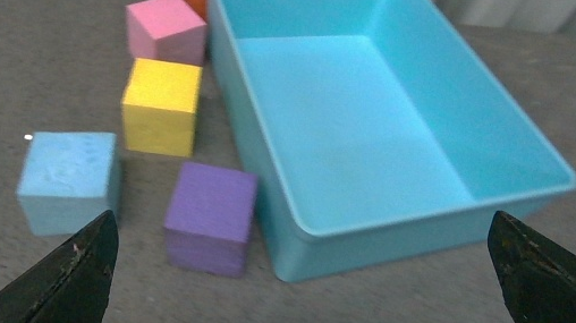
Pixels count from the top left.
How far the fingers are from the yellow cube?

I'd put it at 28.8 cm.

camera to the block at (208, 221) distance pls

It's roughly 30.9 cm from the lens.

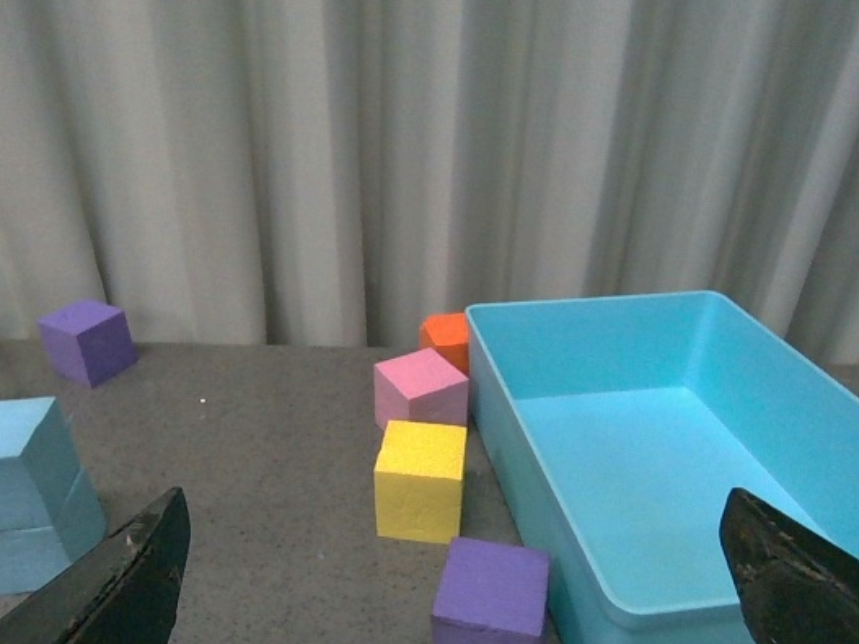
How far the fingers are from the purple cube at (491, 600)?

I'd put it at 27.2 cm.

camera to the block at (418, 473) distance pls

It's roughly 42.8 cm from the lens.

